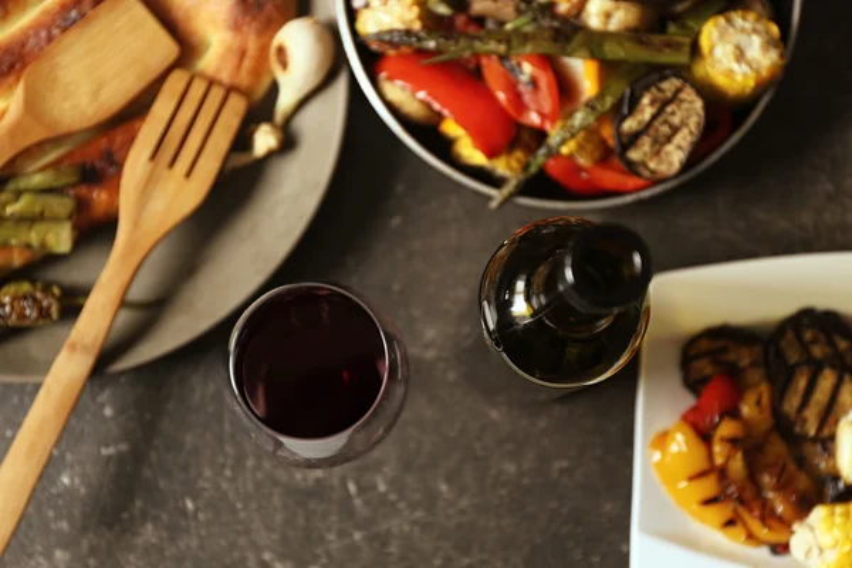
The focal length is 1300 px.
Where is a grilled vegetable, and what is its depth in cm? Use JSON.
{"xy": [545, 44], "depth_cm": 60.1}
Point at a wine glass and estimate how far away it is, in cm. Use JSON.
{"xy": [315, 374], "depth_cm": 57.0}
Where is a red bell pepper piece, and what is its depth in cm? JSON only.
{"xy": [453, 97], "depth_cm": 61.1}
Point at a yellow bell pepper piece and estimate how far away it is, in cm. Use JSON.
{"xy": [696, 482], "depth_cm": 62.1}
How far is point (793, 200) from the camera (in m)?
0.67
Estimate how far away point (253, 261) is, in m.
0.62
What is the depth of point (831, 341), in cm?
63.7
